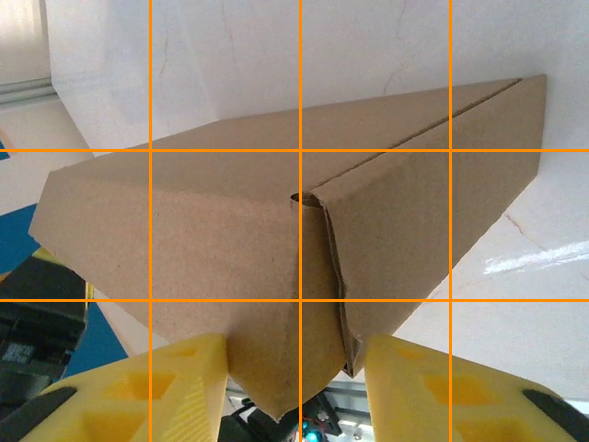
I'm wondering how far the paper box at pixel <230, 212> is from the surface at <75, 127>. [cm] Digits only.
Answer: 89
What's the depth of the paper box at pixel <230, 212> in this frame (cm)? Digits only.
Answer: 9
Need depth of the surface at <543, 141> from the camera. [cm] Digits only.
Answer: 18
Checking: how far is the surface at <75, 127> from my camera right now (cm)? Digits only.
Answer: 82
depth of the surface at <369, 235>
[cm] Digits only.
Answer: 9
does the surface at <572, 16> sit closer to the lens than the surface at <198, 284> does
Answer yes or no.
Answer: No.
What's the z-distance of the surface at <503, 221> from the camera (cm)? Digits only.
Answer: 21
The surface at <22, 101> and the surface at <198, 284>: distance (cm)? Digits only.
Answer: 91
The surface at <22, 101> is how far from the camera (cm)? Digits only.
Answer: 77
